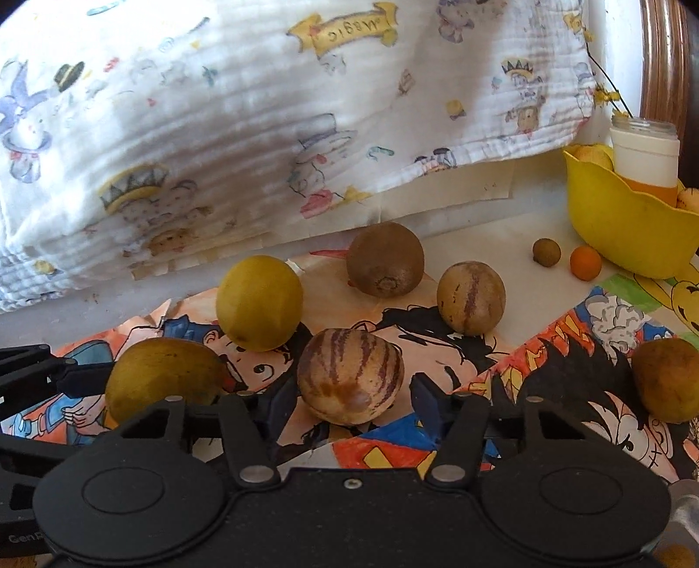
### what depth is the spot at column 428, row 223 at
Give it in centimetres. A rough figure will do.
31 cm.

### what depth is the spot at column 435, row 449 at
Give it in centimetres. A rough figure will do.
15 cm.

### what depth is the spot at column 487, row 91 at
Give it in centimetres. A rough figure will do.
22 cm.

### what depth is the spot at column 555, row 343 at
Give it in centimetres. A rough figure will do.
20 cm.

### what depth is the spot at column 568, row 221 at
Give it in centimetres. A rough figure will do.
33 cm.

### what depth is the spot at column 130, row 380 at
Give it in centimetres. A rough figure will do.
13 cm.

